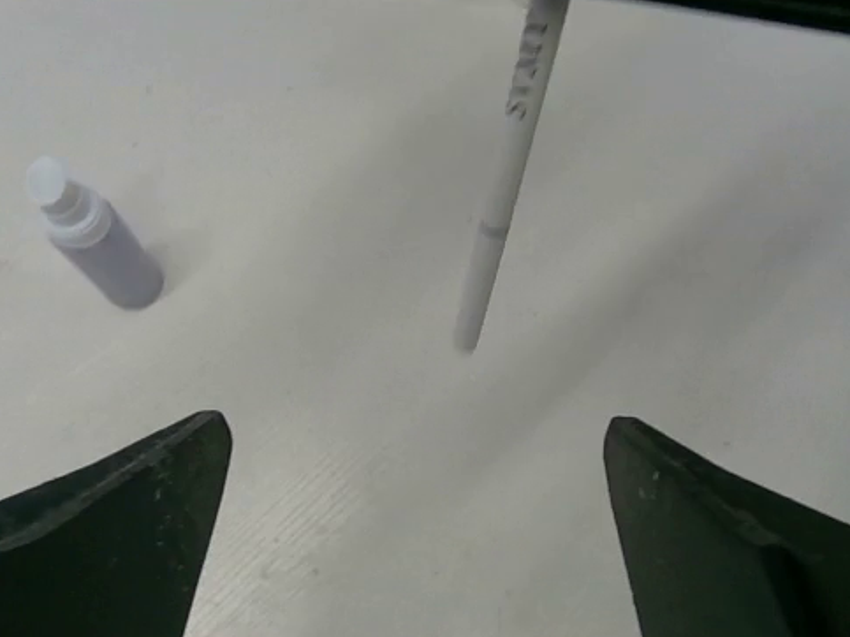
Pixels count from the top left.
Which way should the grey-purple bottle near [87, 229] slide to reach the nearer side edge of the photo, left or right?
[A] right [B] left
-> [B] left
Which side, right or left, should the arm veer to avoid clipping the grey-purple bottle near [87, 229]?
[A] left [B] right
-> [B] right
